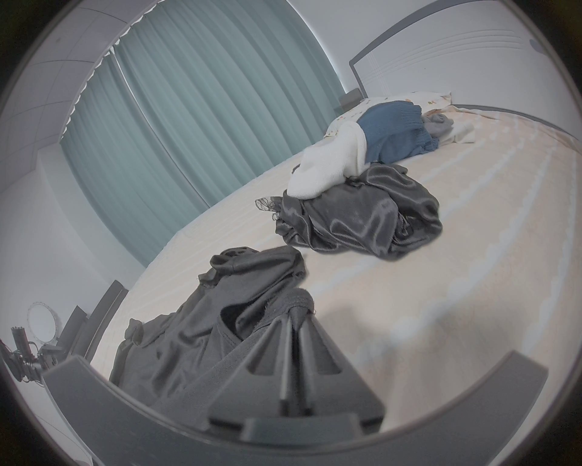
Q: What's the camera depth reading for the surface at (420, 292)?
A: Around 101 mm
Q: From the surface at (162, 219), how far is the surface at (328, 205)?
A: Around 2058 mm
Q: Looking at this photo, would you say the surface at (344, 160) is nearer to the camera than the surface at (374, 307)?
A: No
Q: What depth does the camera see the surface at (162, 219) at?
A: Around 1529 mm
